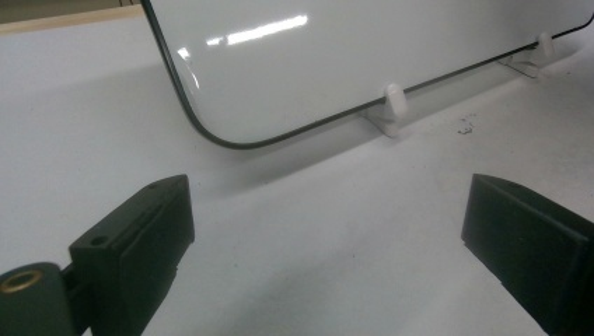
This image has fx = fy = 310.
less depth (the spot at pixel (56, 88) vs the spot at pixel (271, 79)) ... spot at pixel (271, 79)
less depth (the spot at pixel (419, 143) vs the spot at pixel (346, 244)) ... spot at pixel (346, 244)
less depth (the spot at pixel (282, 168) vs the spot at pixel (229, 142)) ... spot at pixel (229, 142)
Euclidean distance the spot at pixel (419, 143) to the spot at pixel (271, 79) (centimeters) ... 11.2
lens-to-spot at pixel (149, 270) distance (centimeters) ... 6.8
Euclidean distance the spot at pixel (346, 244) to the spot at pixel (149, 270) (centimeters) ... 10.8
